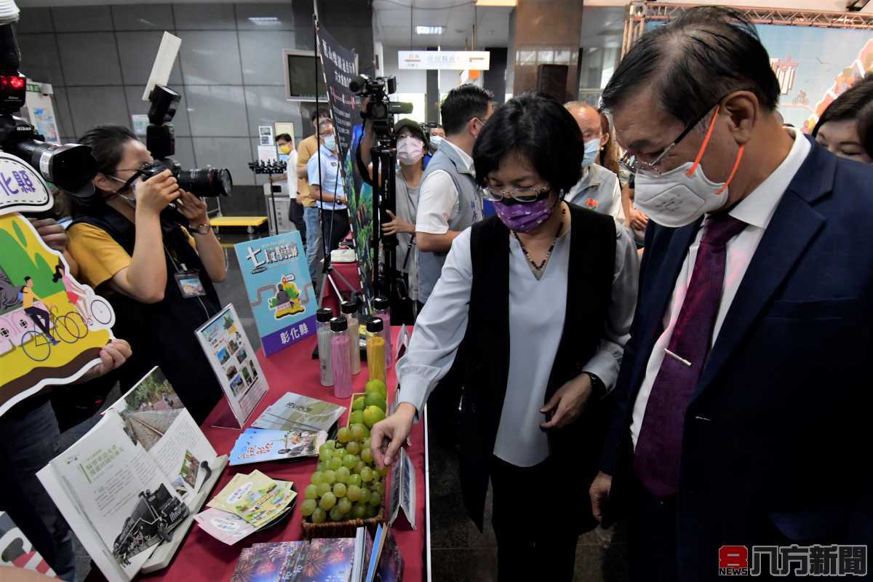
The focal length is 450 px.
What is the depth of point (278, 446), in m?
1.141
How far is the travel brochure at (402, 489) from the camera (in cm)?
96.8
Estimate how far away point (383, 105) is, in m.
1.892
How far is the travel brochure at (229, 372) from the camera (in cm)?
126.3
